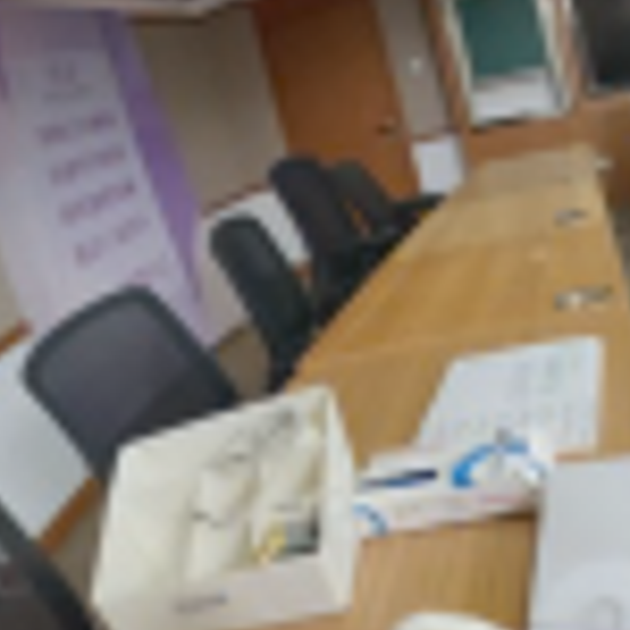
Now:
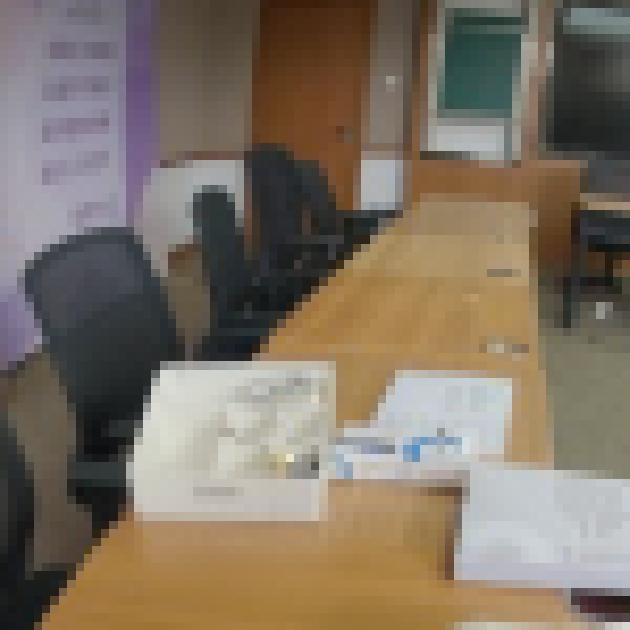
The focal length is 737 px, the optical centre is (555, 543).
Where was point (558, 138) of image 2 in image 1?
[605, 77]
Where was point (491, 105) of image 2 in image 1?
[525, 61]
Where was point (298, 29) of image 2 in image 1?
[304, 43]
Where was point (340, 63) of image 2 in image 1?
[358, 63]
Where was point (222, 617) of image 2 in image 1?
out of view
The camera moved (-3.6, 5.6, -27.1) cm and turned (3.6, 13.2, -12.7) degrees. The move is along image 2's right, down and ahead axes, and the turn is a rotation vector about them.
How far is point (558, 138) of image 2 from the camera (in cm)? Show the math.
Match in image 1: (605, 77)
Lens distortion: too large to triangulate
Estimated depth: about 522.3 cm
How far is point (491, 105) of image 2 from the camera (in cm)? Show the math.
Match in image 1: (525, 61)
Lens distortion: too large to triangulate
Estimated depth: about 505.6 cm
